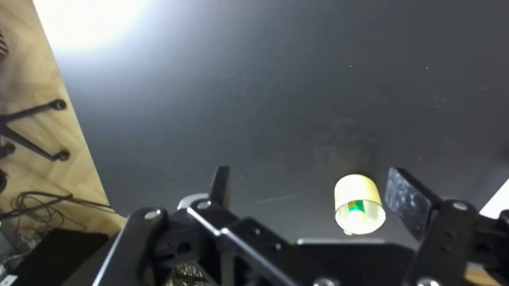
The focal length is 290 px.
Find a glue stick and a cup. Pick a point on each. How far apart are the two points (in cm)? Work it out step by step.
Glue stick: pixel (356, 205), depth ≈ 55.4 cm
Cup: pixel (355, 187), depth ≈ 57.6 cm
Gap in the image plane ≈ 3.3 cm
Depth gap = 57.6 - 55.4 = 2.2 cm
Total distance = sqrt(gap in the image plane^2 + depth gap^2) = sqrt(3.3^2 + 2.2^2) = 4.0 cm
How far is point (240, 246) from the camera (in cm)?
8.5
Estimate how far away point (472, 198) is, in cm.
60.3
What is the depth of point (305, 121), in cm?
56.7
